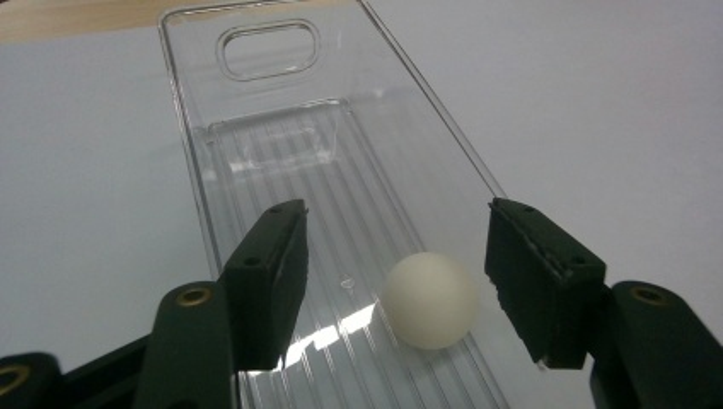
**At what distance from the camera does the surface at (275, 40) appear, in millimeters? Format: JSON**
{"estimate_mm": 277}

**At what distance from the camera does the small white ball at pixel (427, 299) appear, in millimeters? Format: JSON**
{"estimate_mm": 144}

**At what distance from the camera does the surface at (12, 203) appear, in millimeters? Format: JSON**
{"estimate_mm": 191}

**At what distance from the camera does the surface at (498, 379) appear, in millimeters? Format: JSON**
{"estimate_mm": 167}

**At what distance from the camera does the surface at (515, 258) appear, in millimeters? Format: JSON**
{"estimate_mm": 87}

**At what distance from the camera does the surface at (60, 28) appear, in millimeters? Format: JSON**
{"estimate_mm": 290}

